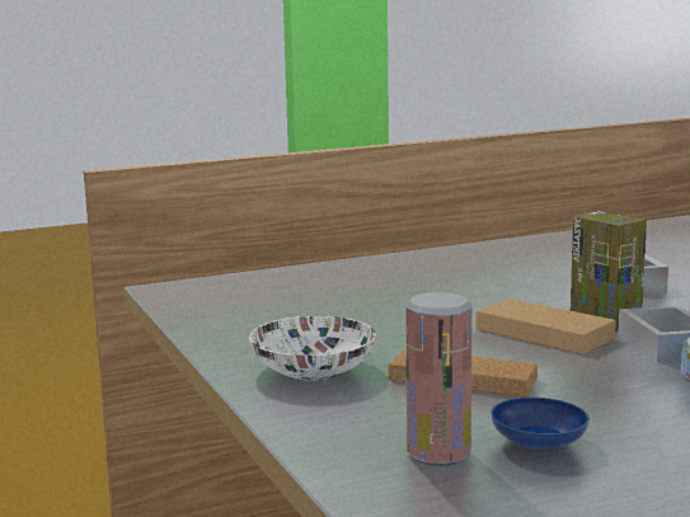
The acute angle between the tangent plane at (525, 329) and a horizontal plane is 89 degrees.
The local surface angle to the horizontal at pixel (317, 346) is 36 degrees.
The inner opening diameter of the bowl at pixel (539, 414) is 77 mm.
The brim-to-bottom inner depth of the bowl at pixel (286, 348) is 35 mm.
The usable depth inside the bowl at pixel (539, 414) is 20 mm.
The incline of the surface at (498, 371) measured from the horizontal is 2 degrees.
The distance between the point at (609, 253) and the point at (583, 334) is 118 mm.
